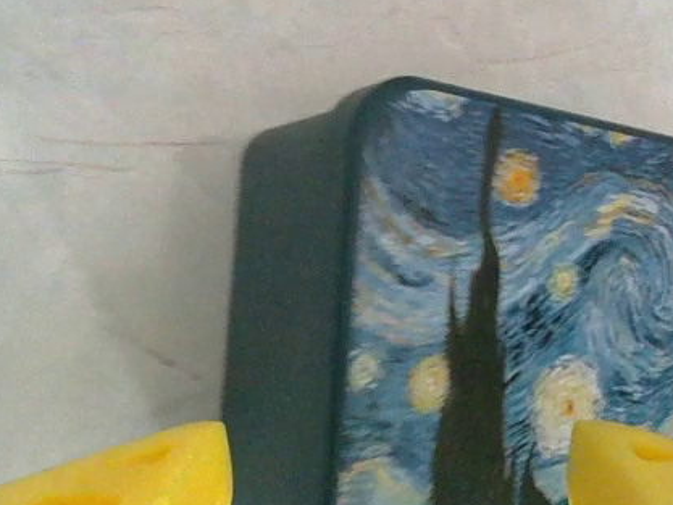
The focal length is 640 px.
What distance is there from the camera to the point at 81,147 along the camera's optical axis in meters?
0.164

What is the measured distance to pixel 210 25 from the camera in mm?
175

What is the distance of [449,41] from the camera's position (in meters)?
0.211

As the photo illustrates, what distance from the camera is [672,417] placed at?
161mm

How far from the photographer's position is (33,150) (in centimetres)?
16.0

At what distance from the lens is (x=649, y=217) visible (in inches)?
5.99

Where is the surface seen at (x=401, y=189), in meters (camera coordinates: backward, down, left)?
(-0.120, -0.012, -0.012)

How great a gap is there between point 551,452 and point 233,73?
5.07 inches

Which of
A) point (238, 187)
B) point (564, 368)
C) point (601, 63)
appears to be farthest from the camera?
point (601, 63)

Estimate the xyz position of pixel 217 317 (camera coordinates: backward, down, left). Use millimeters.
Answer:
(-182, 18, 33)

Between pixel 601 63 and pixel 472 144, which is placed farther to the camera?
pixel 601 63

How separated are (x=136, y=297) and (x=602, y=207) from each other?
0.121 m

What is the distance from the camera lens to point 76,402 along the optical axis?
0.168 meters

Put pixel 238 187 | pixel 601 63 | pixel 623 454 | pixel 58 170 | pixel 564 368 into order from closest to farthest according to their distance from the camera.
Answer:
1. pixel 623 454
2. pixel 564 368
3. pixel 58 170
4. pixel 238 187
5. pixel 601 63

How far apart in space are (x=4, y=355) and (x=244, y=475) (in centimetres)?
6.5

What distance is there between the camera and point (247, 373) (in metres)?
0.165

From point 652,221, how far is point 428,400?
0.251 ft

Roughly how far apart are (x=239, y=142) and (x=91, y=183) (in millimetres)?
40

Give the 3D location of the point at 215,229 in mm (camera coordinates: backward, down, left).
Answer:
(-180, -6, 33)

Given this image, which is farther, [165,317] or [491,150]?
[165,317]

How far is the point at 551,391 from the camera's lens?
0.140 meters
